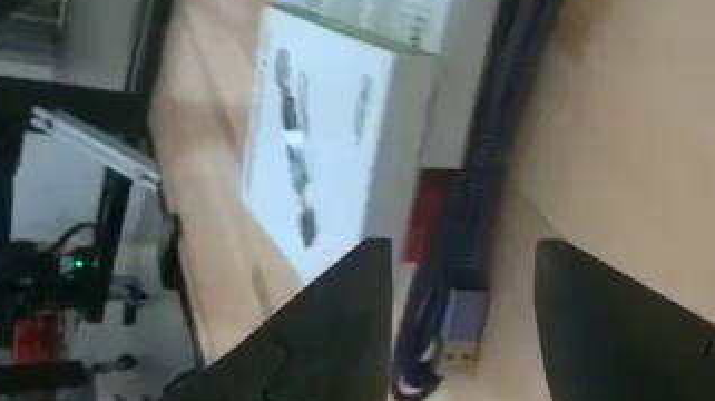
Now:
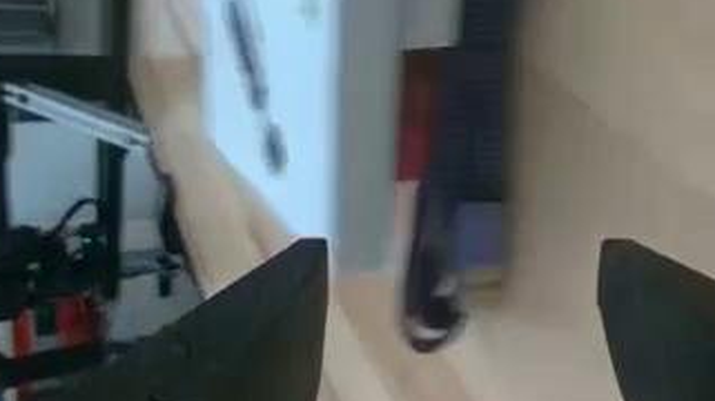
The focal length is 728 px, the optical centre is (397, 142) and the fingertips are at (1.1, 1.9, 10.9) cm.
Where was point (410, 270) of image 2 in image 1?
[403, 335]
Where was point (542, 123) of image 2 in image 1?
[521, 237]
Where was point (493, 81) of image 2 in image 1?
[489, 198]
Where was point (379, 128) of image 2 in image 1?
[397, 224]
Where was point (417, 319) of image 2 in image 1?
[401, 378]
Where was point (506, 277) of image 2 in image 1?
[480, 352]
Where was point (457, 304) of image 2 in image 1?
[438, 369]
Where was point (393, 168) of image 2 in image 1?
[402, 255]
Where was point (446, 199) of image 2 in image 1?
[439, 282]
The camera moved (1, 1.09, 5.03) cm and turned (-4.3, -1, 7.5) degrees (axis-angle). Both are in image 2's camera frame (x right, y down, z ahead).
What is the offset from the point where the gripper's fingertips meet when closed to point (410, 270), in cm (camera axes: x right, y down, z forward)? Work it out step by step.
Match in image 1: (403, 335)
Lens distortion: small
Corrected for the turn = (403, 335) rotated by (4.3, 1, -7.5) degrees = (437, 275)
Parallax in x = 437 - 410 = 27 px
Pixels from centre = 437 - 397 = 40 px
Depth = (focal length * move right - pixels from centre * move ahead) / parallax = (728 * 1 - 40 * 5.03) / 27 = (728 - 201.2) / 27 = 526.8 / 27 = 19.5 cm
Right of the camera = (x - centre x) * depth / focal length = (410 - 397) * 19.5 / 728 = 0.3 cm
Down from the camera = (y - centre y) * depth / focal length = (270 - 142) * 19.5 / 728 = 3.4 cm
From the fingertips = (right, down, depth) - fingertips = (0.3, 3.4, 19.5) - (1.1, 1.9, 10.9) = (-0.8, 1.5, 8.6) cm
Would the fingertips close on that exact spot? no
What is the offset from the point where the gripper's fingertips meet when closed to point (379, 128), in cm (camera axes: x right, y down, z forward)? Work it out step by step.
Match in image 1: (397, 224)
Lens distortion: small
Corrected for the turn = (397, 224) rotated by (4.3, 1, -7.5) degrees = (417, 168)
Parallax in y = 168 - 128 = 40 px
Pixels from centre = 168 - 142 = 26 px
Depth = (focal length * move down - pixels from centre * move ahead) / parallax = (728 * 1.09 - 26 * 5.03) / 40 = (793.52 - 130.78) / 40 = 662.74 / 40 = 16.6 cm
Right of the camera = (x - centre x) * depth / focal length = (379 - 397) * 16.6 / 728 = -0.4 cm
Down from the camera = (y - centre y) * depth / focal length = (128 - 142) * 16.6 / 728 = -0.3 cm
From the fingertips = (right, down, depth) - fingertips = (-0.4, -0.3, 16.6) - (1.1, 1.9, 10.9) = (-1.5, -2.2, 5.7) cm
Would the fingertips close on that exact spot? no
